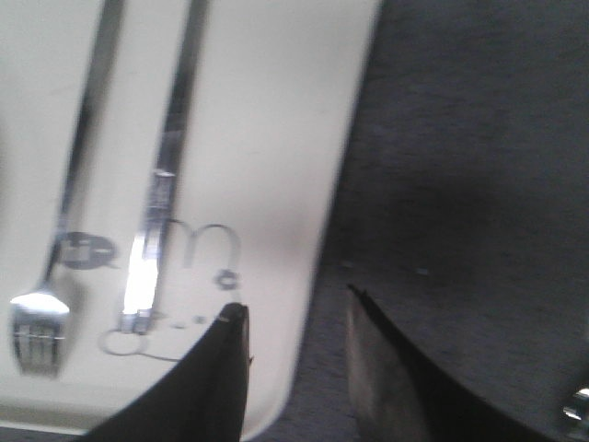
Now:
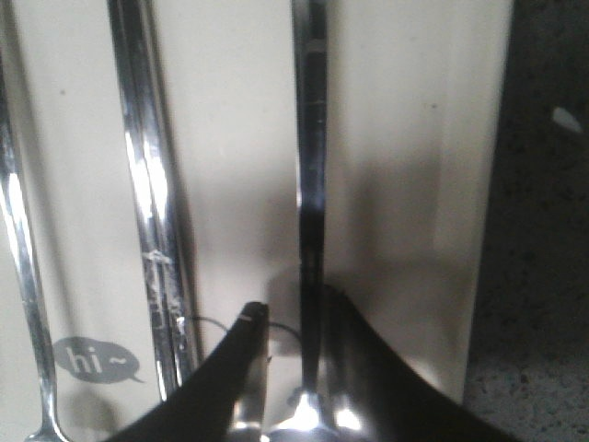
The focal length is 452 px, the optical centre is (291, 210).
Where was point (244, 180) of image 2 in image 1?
[219, 139]
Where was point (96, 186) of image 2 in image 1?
[127, 130]
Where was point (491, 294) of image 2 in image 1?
[337, 217]
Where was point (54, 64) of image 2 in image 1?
[125, 59]
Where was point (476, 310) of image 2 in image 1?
[329, 227]
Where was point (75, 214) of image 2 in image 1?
[107, 145]
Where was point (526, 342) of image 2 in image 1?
[352, 246]
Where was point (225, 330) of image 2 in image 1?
[187, 231]
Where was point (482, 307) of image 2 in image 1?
[333, 225]
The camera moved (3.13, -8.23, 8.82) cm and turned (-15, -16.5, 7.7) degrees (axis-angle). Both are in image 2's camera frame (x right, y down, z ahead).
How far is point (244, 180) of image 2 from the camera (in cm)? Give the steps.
In image 1: (219, 139)
Lens distortion: small
With the camera's turn undone = (219, 139) rotated by (15, 16.5, -7.7) degrees = (332, 12)
Disparity in y = 12 − 180 = -168 px
Pixels from centre = 12 − 210 = -198 px
Depth = (focal length × move down − pixels from centre × move ahead) / disparity = (452 × (-8.23) − (-198) × 8.82) / (-168) = (-3719.96 − (-1746.36)) / (-168) = -1973.6 / (-168) = 11.7 cm
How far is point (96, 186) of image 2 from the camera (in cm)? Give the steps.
In image 1: (127, 130)
Lens distortion: small
With the camera's turn undone = (127, 130) rotated by (15, 16.5, -7.7) degrees = (240, 24)
Disparity in y = 24 − 186 = -162 px
Pixels from centre = 24 − 210 = -186 px
Depth = (focal length × move down − pixels from centre × move ahead) / disparity = (452 × (-8.23) − (-186) × 8.82) / (-162) = (-3719.96 − (-1640.52)) / (-162) = -2079.44 / (-162) = 12.8 cm
